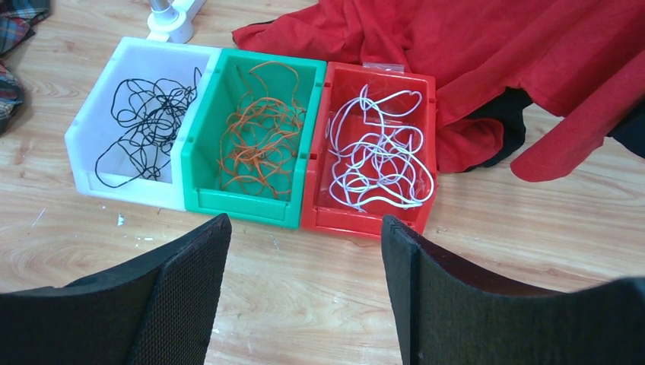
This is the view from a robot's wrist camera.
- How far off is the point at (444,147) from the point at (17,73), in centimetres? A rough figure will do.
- 59 centimetres.
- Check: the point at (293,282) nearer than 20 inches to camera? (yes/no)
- Yes.
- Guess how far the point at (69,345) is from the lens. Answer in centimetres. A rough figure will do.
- 6 centimetres.
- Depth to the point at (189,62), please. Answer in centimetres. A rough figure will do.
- 38 centimetres.
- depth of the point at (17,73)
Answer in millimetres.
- 454 millimetres.
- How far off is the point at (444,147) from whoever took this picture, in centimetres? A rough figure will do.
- 39 centimetres.
